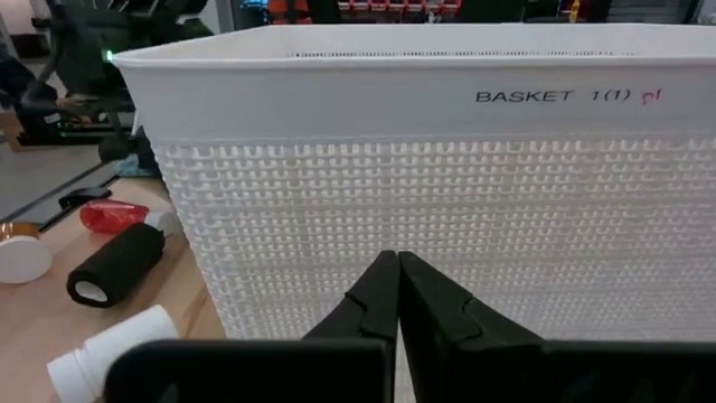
Input: Say which is nearer to the lens: the surface at [59, 153] or the black block located at [118, 263].
Output: The black block located at [118, 263].
Input: Does the surface at [640, 152] sit beyond the 48 mm mark from the camera?
Output: Yes.
Input: Along the viewing direction, how far away is the surface at [429, 39]? Measure in millimetres. No need to be exact.
Output: About 358 mm.
Input: What distance separates the surface at [540, 280] from the camera? Measure in millimetres. No need to be exact.
Output: About 135 mm.
Input: depth from camera for the surface at [35, 175]
Measure in millimetres. No need to be exact.
Output: About 577 mm.
Input: Hey, which is nearer the camera, the surface at [244, 137] or the surface at [66, 381]?
Output: The surface at [244, 137].
